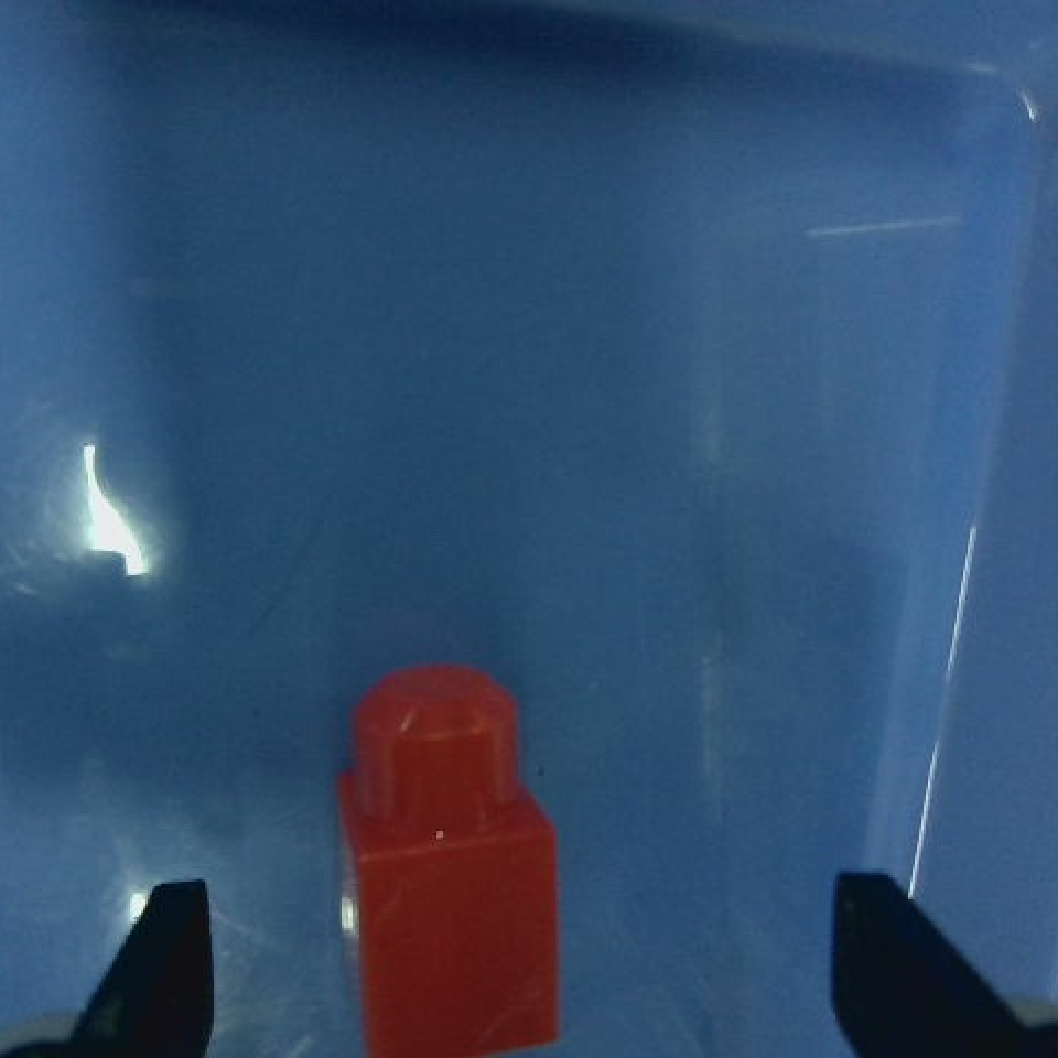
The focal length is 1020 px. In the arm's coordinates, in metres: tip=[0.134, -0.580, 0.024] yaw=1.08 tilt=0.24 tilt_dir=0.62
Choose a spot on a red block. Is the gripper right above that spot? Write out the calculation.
Red block: at (452, 891)
Where the gripper would land: (514, 898)
Gap right in the image ≈ -0.011 m
Gap up in the image ≈ 0.006 m
Image right, in the arm's axes = (cos(yaw), sin(yaw)) = (cos(1.08), sin(1.08)) = (0.471, 0.882)
Image up, in the arm's axes = (-sin(yaw), cos(yaw)) = (-0.882, 0.471)
Move = gap right × image right + gap up × image up = -0.011 × (0.471, 0.882) + 0.006 × (-0.882, 0.471) = (-0.010, -0.007) m
Goal = tip + move = (0.134, -0.580) + (-0.010, -0.007) = (0.124, -0.587) m
Distance to move = √((-0.010)² + (-0.007)²) = 0.012 m
Lined up (within 0.02 m)? 0.012 < 0.02, so yes
